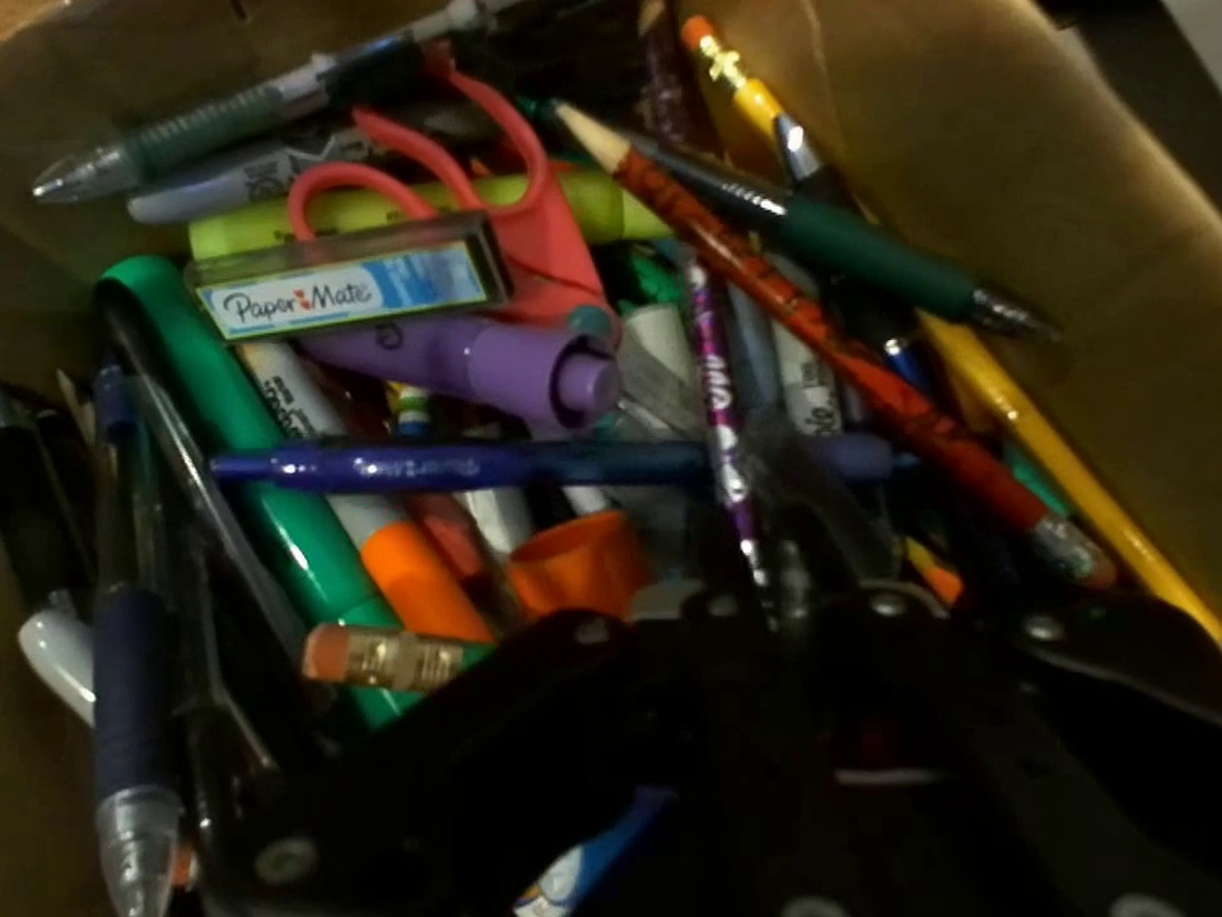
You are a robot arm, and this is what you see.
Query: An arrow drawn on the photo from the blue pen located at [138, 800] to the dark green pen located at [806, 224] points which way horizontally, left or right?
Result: right
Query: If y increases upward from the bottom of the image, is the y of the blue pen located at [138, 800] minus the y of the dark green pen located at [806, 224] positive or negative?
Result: negative
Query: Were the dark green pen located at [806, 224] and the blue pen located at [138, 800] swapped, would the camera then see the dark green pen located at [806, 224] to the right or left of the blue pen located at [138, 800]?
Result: left
